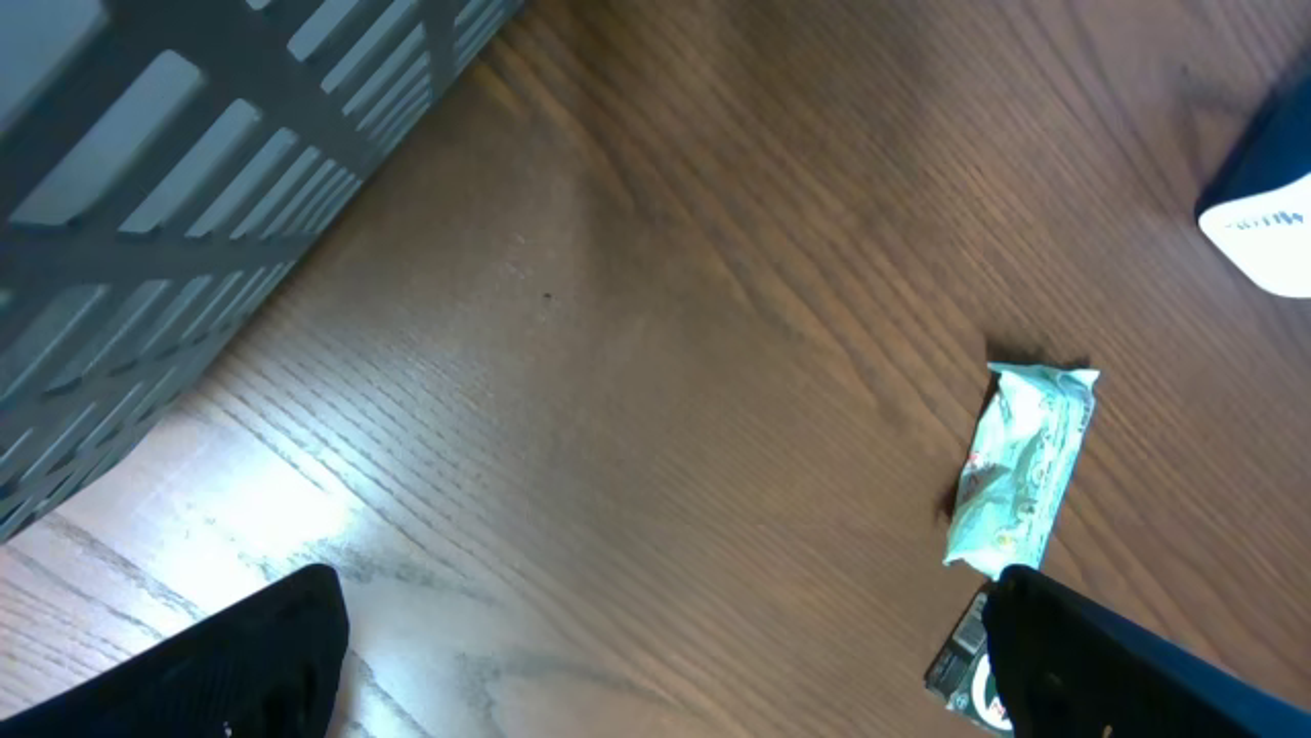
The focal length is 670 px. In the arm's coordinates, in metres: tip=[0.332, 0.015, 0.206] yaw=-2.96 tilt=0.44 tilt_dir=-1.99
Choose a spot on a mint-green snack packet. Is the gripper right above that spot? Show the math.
Mint-green snack packet: pixel (1035, 419)
Where the gripper would land: (537, 399)
Error right in the picture ≈ 0.244 m
Error up in the picture ≈ -0.012 m
Picture right, in the arm's axes = (cos(yaw), sin(yaw)) = (cos(-2.96), sin(-2.96)) = (-0.984, -0.181)
Picture up, in the arm's axes = (-sin(yaw), cos(yaw)) = (0.181, -0.984)
Move = error right × picture right + error up × picture up = 0.244 × (-0.984, -0.181) + (-0.012) × (0.181, -0.984) = (-0.242, -0.032) m
New position = tip + move = (0.332, 0.015) + (-0.242, -0.032) = (0.090, -0.017) m
Distance to move = √((-0.242)² + (-0.032)²) = 0.244 m
Lined up (within 0.02 m)? 0.244 ≥ 0.02, so no
